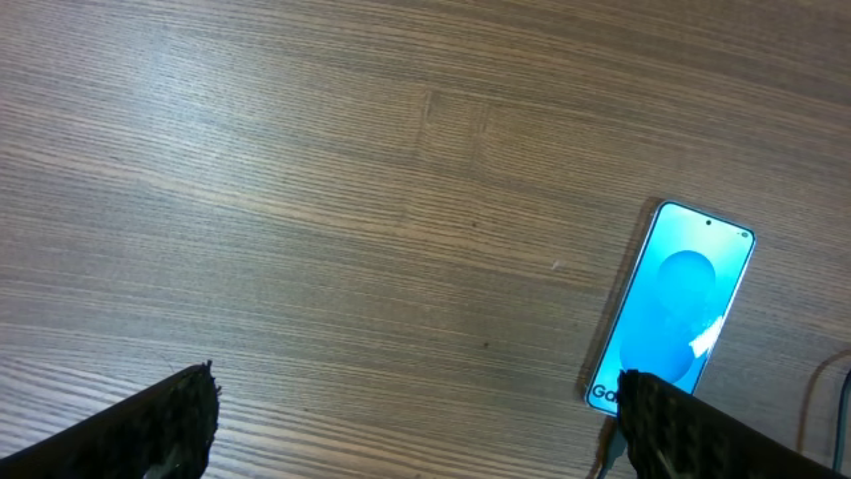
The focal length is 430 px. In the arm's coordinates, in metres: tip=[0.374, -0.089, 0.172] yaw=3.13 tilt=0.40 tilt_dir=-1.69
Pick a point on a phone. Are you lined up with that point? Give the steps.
Phone: at (693, 260)
Going straight down, the gripper lands at: (411, 275)
Offset right in the picture ≈ 0.185 m
Offset up in the picture ≈ 0.012 m
Picture right, in the arm's axes = (cos(yaw), sin(yaw)) = (cos(3.13), sin(3.13)) = (-1.000, 0.012)
Picture up, in the arm's axes = (-sin(yaw), cos(yaw)) = (-0.012, -1.000)
Move = offset right · picture right + offset up · picture up = 0.185 · (-1.000, 0.012) + 0.012 · (-0.012, -1.000) = (-0.185, -0.010) m
Goal = tip + move = (0.374, -0.089) + (-0.185, -0.010) = (0.189, -0.099) m
Length of the move = √((-0.185)² + (-0.010)²) = 0.185 m
Lined up (within 0.02 m)? 0.185 ≥ 0.02, so no
